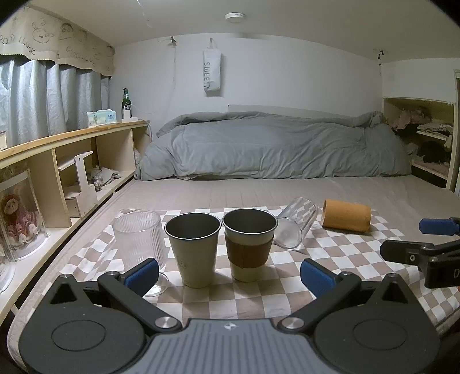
To place the bottle located at (126,104) at the brown sleeve located at (249,243), the robot would have to move it horizontally to the right in the image.
The grey cup located at (193,249) is the target; the vertical direction the bottle located at (126,104) needs to travel in the image is down.
In image terms, the vertical direction the bottle located at (126,104) must move to reach the brown sleeve located at (249,243) is down.
the depth move for the bottle located at (126,104) to reach the grey cup located at (193,249), relative to the camera, is closer
Judged by distance to the camera, the brown sleeve located at (249,243) versus the bottle located at (126,104) is closer.
